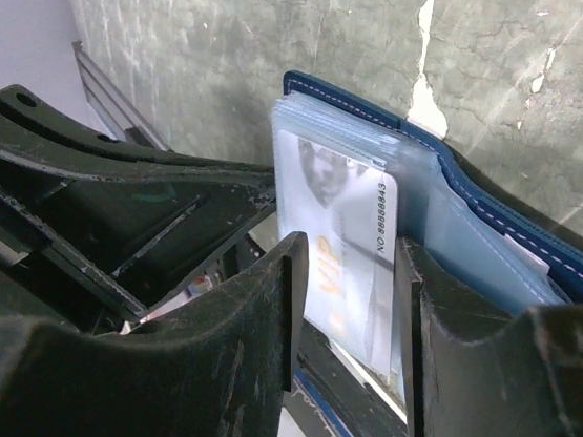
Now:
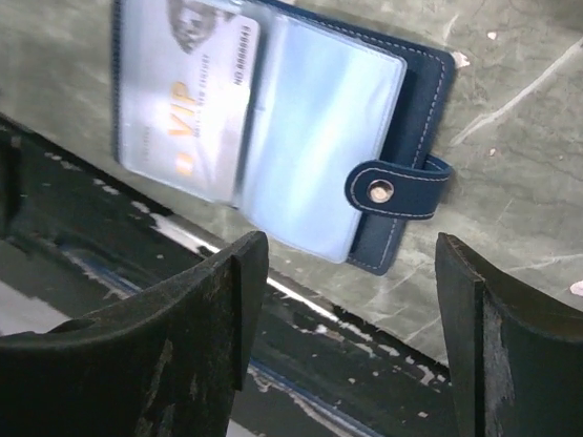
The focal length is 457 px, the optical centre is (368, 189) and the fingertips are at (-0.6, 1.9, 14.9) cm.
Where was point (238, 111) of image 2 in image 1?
[385, 283]
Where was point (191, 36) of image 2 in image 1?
[324, 189]
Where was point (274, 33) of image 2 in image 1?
[420, 190]
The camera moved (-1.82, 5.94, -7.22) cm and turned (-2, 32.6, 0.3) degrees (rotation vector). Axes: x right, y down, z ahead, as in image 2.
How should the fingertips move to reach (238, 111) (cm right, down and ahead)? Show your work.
Match in image 1: (385, 283)
Lens distortion: small
Corrected for the turn = (385, 283) rotated by (2, -32.6, -0.3) degrees = (101, 280)
Disparity in y = 280 - 111 = 169 px
Pixels from centre = 280 - 189 = 91 px
Depth = (focal length · move down - pixels from centre · move ahead) / disparity = (457 · 5.94 - 91 · (-7.22)) / 169 = (2714.58 - (-657.02)) / 169 = 3371.6 / 169 = 20.0 cm
Right of the camera = (x - centre x) · depth / focal length = (238 - 368) · 20.0 / 457 = -5.7 cm
Down from the camera = (y - centre y) · depth / focal length = (111 - 189) · 20.0 / 457 = -3.4 cm
From the fingertips = (right, down, depth) - fingertips = (-5.7, -3.4, 20.0) - (-0.6, 1.9, 14.9) = (-5.1, -5.3, 5.1) cm
Is that point where the fingertips would close? no
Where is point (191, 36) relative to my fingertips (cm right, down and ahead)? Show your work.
Match in image 1: (324, 189)
Lens distortion: small
Corrected for the turn = (324, 189) rotated by (2, -32.6, -0.3) degrees = (9, 172)
Disparity in x = 9 - 191 = -182 px
Pixels from centre = 9 - 368 = -359 px
Depth = (focal length · move right - pixels from centre · move ahead) / disparity = (457 · (-1.82) - (-359) · (-7.22)) / (-182) = (-831.74 - 2591.98) / (-182) = -3423.72 / (-182) = 18.8 cm
Right of the camera = (x - centre x) · depth / focal length = (191 - 368) · 18.8 / 457 = -7.3 cm
Down from the camera = (y - centre y) · depth / focal length = (36 - 189) · 18.8 / 457 = -6.3 cm
From the fingertips = (right, down, depth) - fingertips = (-7.3, -6.3, 18.8) - (-0.6, 1.9, 14.9) = (-6.7, -8.2, 3.9) cm
Is that point where the fingertips would close? no
